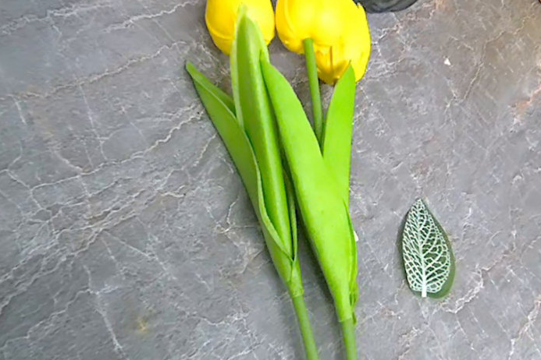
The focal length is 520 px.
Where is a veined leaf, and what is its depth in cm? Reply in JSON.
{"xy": [428, 258], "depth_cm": 28.7}
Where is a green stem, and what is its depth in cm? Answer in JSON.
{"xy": [298, 300], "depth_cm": 22.9}
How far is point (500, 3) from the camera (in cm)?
43.7
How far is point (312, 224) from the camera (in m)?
0.227
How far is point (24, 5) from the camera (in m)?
0.218
